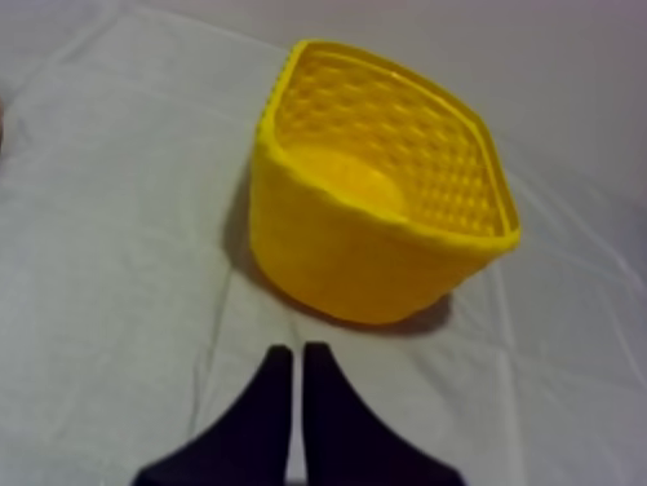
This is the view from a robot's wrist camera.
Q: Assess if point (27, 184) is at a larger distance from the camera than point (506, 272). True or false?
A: false
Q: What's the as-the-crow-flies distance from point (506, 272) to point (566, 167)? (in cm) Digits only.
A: 33.0
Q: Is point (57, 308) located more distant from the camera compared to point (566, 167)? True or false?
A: false
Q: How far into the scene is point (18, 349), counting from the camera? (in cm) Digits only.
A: 23.0
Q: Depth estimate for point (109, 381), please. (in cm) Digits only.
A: 24.0
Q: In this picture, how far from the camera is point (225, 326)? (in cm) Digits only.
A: 29.2
